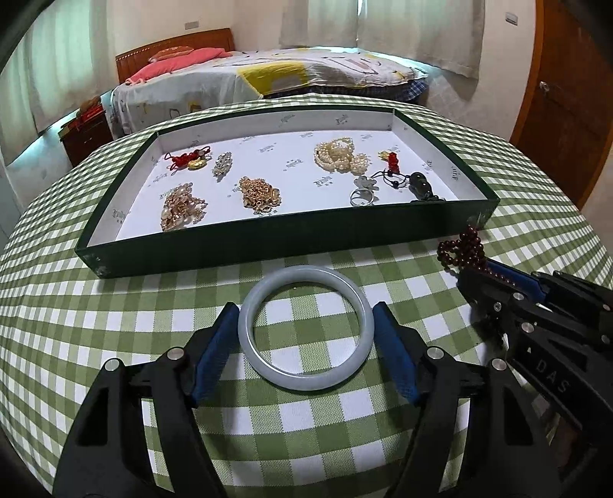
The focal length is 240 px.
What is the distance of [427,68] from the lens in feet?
3.649

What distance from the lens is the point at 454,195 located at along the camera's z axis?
198 millimetres

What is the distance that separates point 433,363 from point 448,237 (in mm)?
127

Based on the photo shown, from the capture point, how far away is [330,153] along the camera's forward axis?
0.219m

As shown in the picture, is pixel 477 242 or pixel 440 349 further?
pixel 477 242

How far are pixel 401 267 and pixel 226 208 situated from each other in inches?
5.40

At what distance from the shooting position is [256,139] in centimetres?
26.5

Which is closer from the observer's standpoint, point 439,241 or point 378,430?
point 378,430

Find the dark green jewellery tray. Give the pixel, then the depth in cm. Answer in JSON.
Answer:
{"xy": [290, 237], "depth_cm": 13.4}

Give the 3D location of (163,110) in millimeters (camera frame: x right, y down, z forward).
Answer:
(-572, -545, 699)

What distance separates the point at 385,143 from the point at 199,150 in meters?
0.221

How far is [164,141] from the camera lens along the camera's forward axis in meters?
0.249

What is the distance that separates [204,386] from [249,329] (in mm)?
45

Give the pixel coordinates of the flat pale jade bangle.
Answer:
(307, 364)

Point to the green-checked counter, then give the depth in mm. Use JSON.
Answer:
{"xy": [115, 325], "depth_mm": 110}

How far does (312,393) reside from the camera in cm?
9.6

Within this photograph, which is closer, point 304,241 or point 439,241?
point 304,241

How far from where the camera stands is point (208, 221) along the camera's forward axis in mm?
170

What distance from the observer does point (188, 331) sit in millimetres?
114

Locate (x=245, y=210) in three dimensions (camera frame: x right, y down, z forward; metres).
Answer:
(-0.047, -0.028, 0.177)
